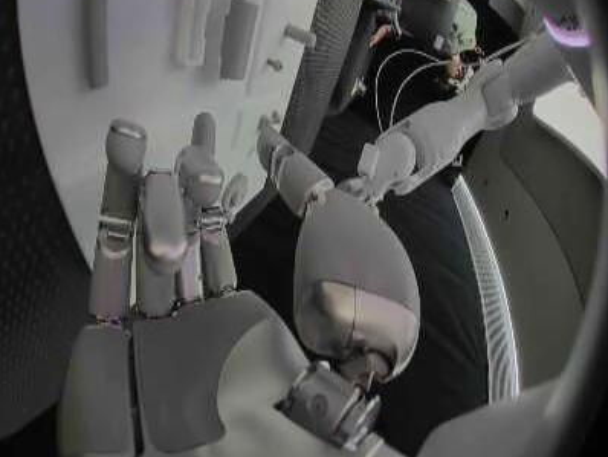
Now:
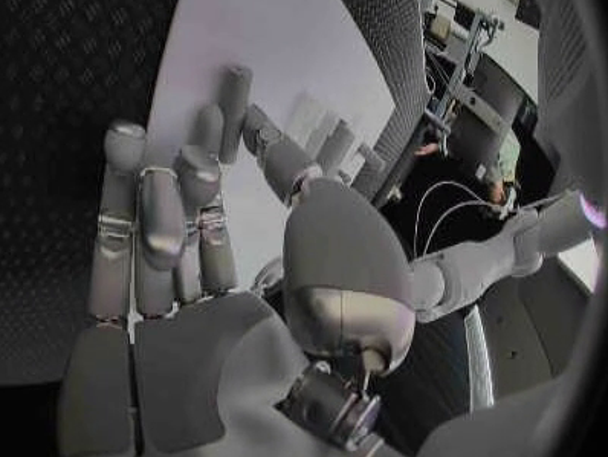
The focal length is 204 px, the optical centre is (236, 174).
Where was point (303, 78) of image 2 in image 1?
out of view
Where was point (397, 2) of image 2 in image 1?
out of view
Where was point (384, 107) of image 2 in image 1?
out of view
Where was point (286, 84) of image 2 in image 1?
out of view
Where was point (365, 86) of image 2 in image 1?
out of view
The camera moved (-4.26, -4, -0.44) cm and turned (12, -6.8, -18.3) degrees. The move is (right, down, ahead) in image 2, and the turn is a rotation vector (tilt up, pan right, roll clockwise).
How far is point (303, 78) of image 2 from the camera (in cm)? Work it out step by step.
Same point in image 1: out of view, so can't triangulate
Estimated depth ≈ 14.9 cm
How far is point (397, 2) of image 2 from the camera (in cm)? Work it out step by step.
Same point in image 1: out of view, so can't triangulate
Estimated depth ≈ 16.3 cm
